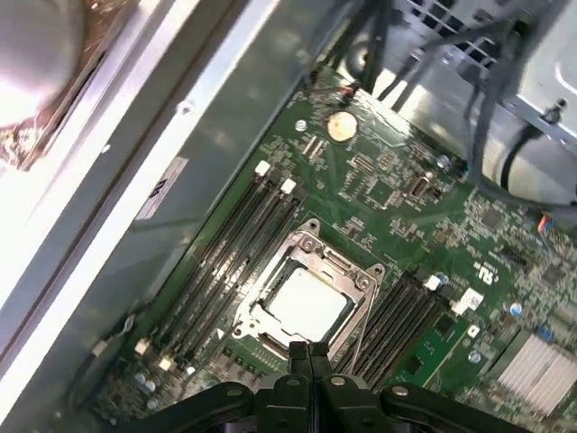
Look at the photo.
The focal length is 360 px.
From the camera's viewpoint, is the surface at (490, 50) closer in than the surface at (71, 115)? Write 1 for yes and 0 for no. 1
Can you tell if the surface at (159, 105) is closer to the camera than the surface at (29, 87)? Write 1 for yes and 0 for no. 1
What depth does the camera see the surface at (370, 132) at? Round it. 0.25m.
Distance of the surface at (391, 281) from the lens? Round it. 0.25m.
